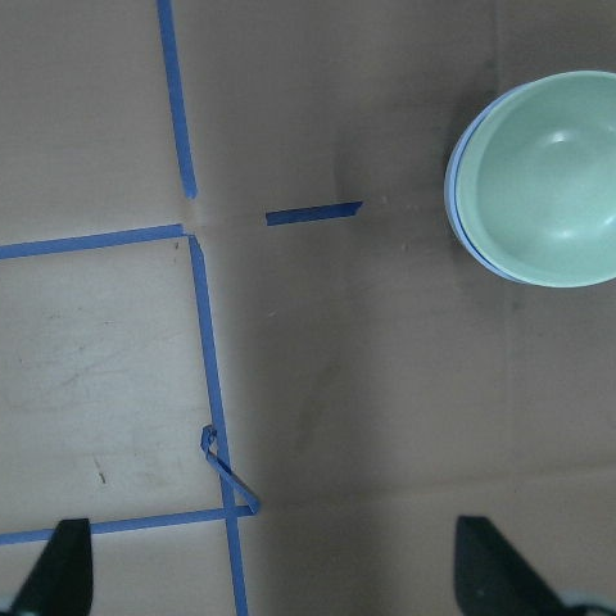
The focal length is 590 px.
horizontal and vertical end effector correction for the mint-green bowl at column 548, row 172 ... Right: 22 cm, then up: 13 cm
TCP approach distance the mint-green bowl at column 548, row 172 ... 29 cm
